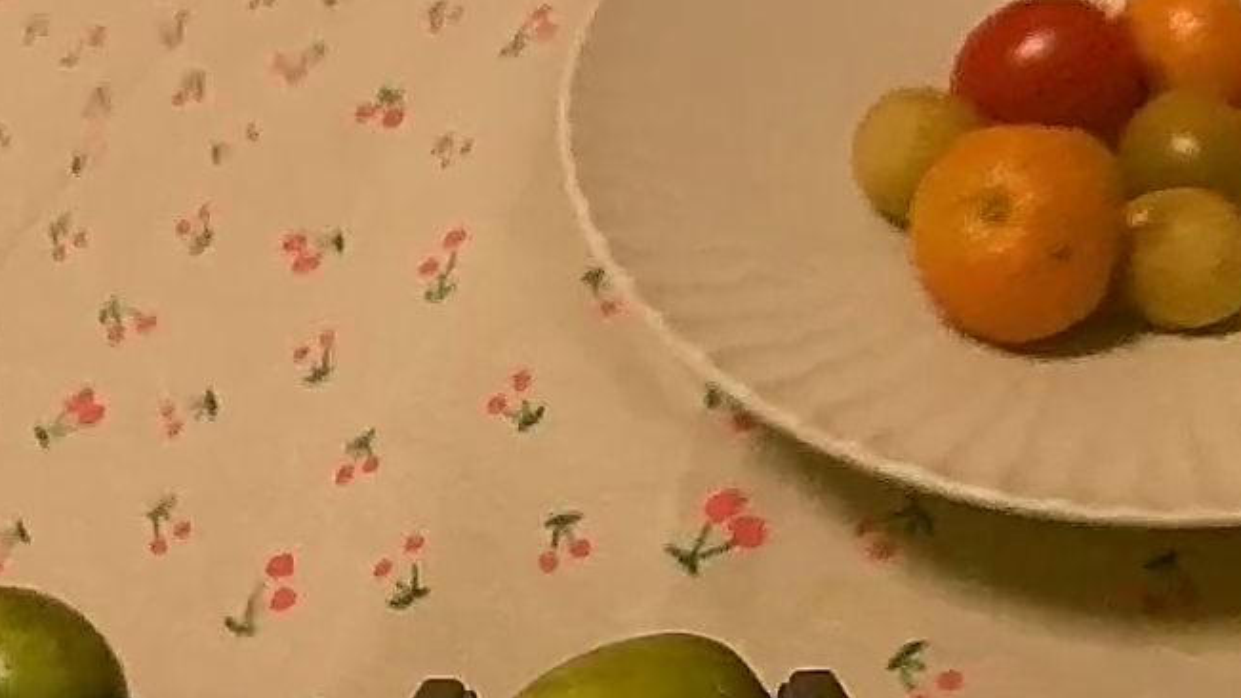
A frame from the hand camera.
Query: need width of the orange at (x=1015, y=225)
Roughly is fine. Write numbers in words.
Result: thirty-six millimetres
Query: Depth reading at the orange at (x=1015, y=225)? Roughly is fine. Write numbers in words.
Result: two hundred twenty-two millimetres
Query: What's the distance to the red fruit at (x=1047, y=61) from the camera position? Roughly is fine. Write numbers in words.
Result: two hundred sixty millimetres
